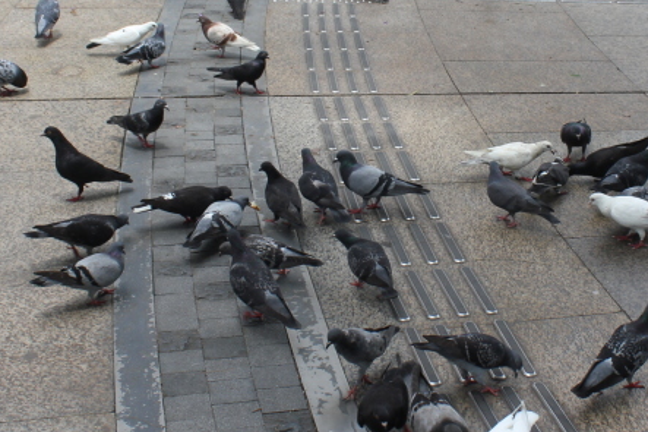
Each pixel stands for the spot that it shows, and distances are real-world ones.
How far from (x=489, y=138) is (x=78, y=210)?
103 inches

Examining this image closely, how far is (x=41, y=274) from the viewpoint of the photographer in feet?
16.6

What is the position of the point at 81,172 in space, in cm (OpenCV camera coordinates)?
(-130, -24, 612)

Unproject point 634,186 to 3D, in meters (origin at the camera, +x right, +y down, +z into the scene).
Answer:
(1.72, -0.16, 6.01)

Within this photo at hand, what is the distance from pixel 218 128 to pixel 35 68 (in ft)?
5.85

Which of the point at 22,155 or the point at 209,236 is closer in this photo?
the point at 209,236

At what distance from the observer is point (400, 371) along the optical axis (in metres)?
4.43

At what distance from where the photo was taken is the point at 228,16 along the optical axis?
9.46m

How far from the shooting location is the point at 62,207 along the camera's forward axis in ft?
20.3

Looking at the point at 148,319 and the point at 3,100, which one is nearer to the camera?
the point at 148,319

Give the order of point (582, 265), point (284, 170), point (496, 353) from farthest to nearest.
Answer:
point (284, 170) → point (582, 265) → point (496, 353)

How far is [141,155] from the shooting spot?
689 centimetres

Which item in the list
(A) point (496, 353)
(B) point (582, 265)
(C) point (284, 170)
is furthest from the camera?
(C) point (284, 170)

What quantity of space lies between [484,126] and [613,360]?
3.10 m

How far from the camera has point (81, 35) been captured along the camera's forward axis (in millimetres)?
8943

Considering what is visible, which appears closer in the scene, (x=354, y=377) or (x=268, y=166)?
(x=354, y=377)

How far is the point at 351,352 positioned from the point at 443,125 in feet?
9.90

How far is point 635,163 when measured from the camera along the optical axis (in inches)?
239

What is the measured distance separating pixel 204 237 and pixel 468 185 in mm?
1713

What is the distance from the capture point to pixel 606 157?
633 cm

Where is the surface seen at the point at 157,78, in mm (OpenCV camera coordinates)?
(-1207, -1009, 8186)

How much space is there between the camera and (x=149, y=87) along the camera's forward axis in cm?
799

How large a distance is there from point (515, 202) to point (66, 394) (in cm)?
251
